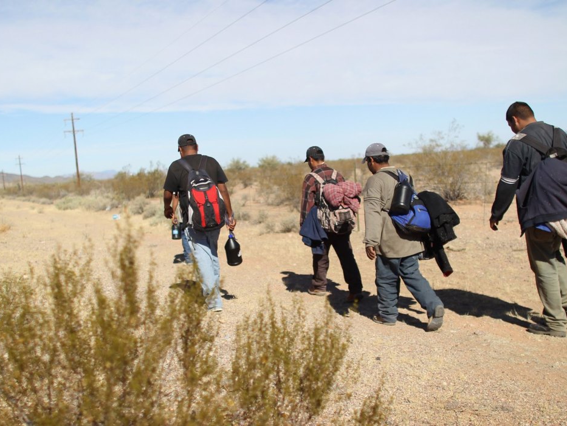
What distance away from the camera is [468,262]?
8.52 m

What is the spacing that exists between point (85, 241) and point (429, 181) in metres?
10.7

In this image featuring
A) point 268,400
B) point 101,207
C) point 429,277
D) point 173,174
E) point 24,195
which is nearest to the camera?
point 268,400

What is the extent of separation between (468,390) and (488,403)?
22 centimetres

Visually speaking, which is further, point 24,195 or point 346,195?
point 24,195

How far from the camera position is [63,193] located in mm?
40588

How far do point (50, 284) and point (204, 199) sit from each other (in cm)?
238

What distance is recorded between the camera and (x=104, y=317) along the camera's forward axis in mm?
2630

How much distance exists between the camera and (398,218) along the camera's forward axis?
16.5 ft

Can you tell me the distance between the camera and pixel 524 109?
514cm

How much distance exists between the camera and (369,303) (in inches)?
254

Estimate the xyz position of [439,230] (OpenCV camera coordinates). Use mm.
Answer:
(1455, 168, 5007)

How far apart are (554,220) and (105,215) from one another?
19160 mm

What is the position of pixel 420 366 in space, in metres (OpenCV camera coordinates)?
(1.08, 1.21, 4.24)

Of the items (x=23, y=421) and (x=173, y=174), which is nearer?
(x=23, y=421)

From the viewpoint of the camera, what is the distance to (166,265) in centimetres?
886

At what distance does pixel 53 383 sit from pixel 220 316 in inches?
106

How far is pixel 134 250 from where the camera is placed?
294 cm

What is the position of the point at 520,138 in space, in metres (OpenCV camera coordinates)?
(2.19, -0.69, 4.94)

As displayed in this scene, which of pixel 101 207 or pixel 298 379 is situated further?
pixel 101 207

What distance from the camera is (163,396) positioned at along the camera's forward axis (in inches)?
125

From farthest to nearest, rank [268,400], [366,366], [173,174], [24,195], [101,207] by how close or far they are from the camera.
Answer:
[24,195]
[101,207]
[173,174]
[366,366]
[268,400]

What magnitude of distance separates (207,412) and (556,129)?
4.36 m
